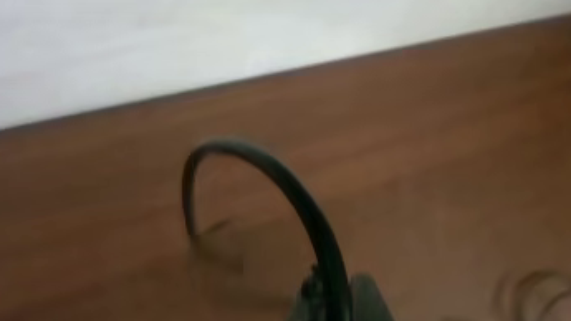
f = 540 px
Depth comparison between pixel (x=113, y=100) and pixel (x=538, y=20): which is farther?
pixel (x=538, y=20)
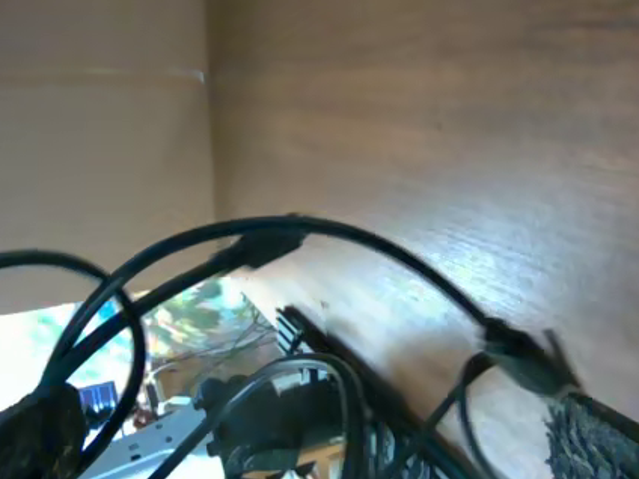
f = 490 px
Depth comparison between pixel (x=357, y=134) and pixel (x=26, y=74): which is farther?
pixel (x=26, y=74)
